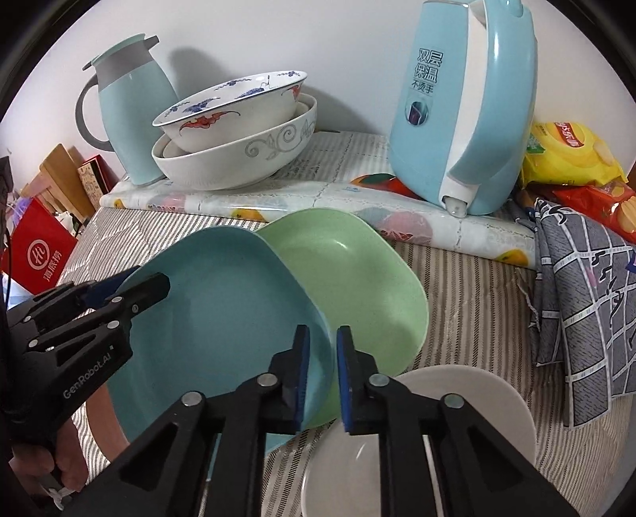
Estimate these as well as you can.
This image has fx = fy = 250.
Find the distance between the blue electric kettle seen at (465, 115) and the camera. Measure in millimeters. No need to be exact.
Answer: 129
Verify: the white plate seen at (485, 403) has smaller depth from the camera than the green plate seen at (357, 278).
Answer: Yes
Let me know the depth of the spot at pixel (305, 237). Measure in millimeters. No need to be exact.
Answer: 200
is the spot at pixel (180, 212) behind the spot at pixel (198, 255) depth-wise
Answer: Yes
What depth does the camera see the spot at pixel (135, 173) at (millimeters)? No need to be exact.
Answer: 277
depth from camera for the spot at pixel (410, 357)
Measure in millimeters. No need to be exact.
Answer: 130
